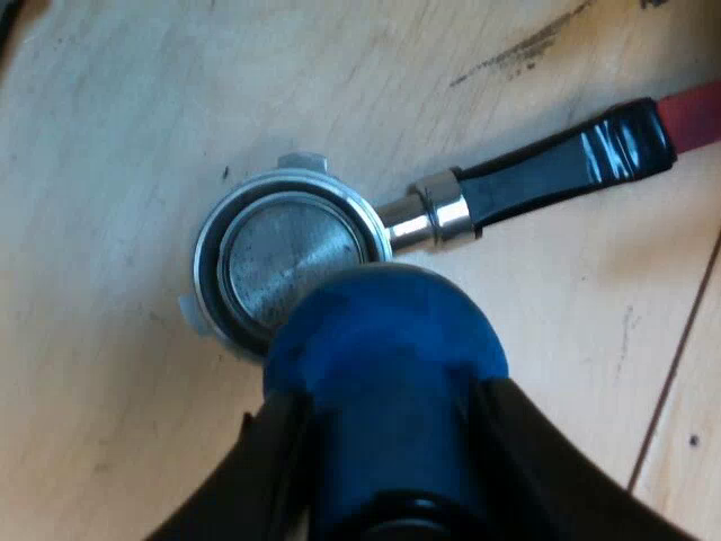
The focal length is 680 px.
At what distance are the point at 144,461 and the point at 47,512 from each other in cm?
3.4

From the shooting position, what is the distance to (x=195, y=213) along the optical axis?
23.3 centimetres

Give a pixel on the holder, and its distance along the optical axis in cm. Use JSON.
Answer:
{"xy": [293, 265], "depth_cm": 21.9}

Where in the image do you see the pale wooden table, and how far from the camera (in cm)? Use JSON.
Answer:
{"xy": [113, 113], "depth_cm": 23.1}

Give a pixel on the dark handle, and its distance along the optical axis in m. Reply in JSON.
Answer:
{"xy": [563, 169], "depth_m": 0.224}

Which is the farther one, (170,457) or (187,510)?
(170,457)

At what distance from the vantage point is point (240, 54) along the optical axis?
9.30 inches

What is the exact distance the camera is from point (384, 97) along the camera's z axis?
0.242m

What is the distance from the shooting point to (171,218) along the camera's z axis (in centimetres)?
23.3

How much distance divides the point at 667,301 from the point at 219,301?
161mm

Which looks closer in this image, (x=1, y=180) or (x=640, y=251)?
(x=1, y=180)

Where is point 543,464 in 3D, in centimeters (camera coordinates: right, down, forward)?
(2.2, 2.2, 8.7)

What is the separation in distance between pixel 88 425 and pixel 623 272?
7.62 inches

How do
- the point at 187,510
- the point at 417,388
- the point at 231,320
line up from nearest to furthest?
1. the point at 187,510
2. the point at 417,388
3. the point at 231,320

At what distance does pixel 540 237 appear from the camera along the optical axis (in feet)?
0.810

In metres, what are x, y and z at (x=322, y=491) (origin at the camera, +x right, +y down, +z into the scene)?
(-0.006, 0.026, 0.089)

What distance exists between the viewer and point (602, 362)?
0.248 meters

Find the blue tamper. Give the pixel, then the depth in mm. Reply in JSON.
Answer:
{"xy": [383, 372], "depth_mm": 110}

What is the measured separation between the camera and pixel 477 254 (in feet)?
0.801

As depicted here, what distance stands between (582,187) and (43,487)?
0.663ft

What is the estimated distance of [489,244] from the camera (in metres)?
0.245
